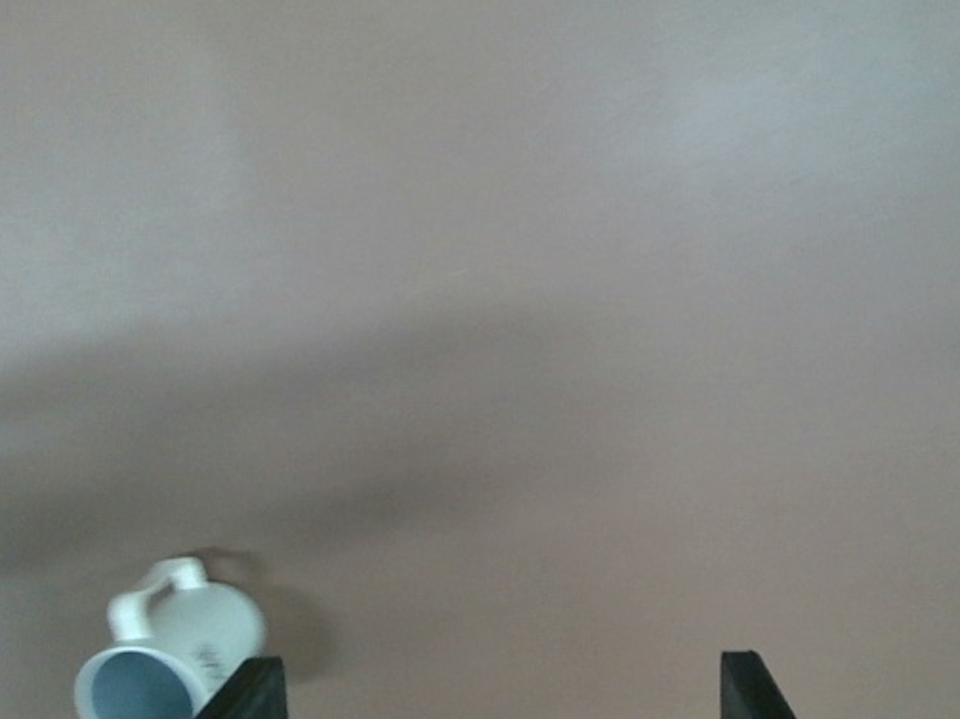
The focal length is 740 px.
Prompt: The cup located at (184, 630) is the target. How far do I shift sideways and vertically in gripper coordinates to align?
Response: Left: 235 mm, down: 135 mm

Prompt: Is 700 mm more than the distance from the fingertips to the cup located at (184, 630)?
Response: Yes

